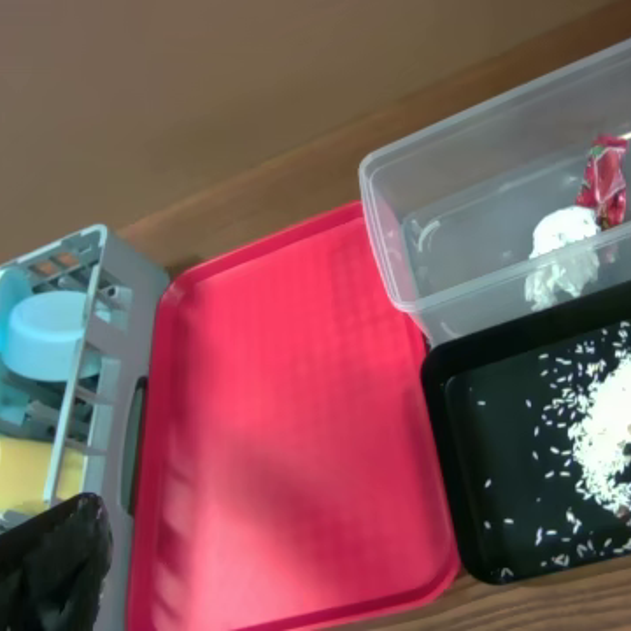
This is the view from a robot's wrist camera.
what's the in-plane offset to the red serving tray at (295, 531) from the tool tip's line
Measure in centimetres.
7.4 centimetres to the left and 28.8 centimetres down

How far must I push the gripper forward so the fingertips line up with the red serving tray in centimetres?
28.0 centimetres

